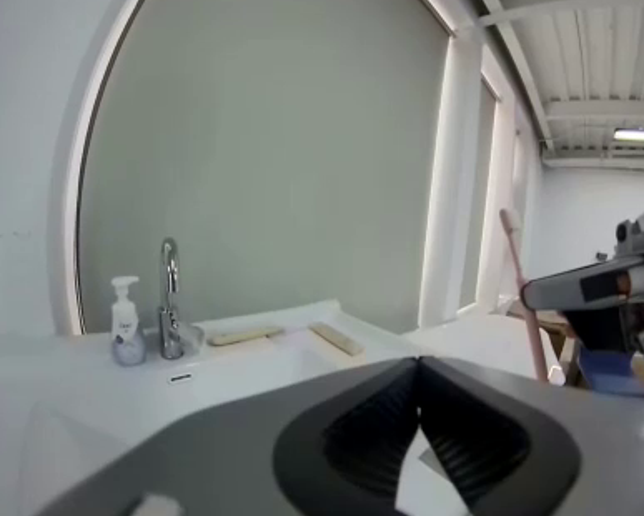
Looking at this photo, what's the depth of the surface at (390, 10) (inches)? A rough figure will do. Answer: 36
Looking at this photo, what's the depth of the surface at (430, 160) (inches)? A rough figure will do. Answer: 52
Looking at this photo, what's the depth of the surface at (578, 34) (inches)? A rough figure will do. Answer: 33
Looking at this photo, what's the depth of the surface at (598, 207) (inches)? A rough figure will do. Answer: 84
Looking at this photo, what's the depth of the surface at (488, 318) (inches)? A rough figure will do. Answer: 55
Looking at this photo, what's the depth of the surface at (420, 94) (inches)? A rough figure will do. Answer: 46
